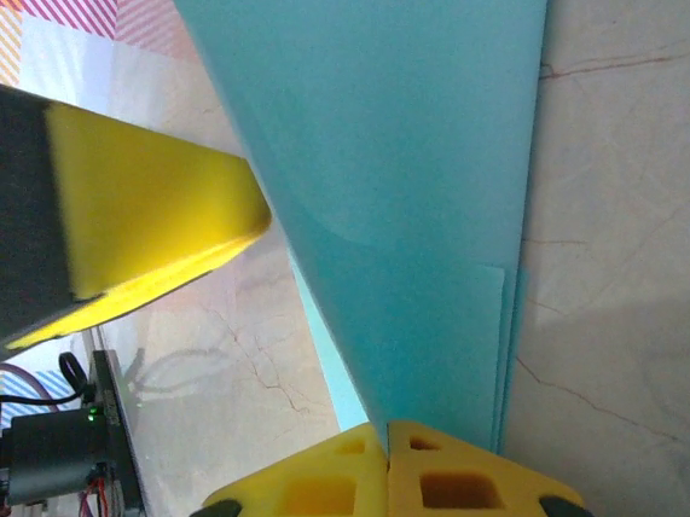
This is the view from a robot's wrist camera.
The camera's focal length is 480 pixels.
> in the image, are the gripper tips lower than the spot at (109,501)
no
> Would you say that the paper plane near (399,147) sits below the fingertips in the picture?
no
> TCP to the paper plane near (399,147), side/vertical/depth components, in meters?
0.002 m to the right, 0.054 m up and 0.022 m forward
